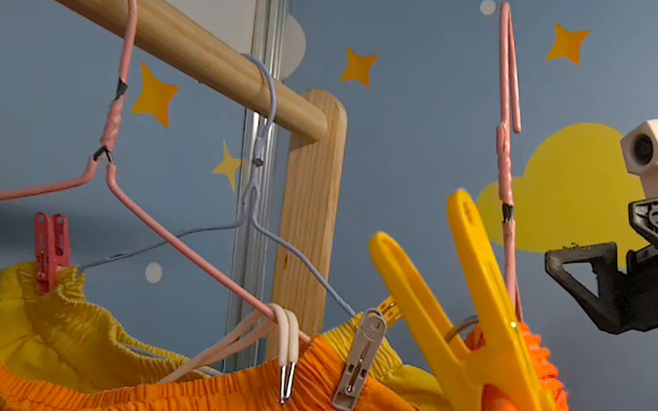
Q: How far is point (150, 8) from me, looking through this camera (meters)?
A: About 0.349 m.
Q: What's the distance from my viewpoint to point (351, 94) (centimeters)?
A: Roughly 85.2 cm from the viewpoint.
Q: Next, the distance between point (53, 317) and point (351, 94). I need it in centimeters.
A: About 48.3 cm.
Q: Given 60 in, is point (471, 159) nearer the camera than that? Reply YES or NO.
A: YES.
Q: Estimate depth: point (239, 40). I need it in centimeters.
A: I'd say 85.2 cm.
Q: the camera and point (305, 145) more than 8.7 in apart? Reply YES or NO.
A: YES.
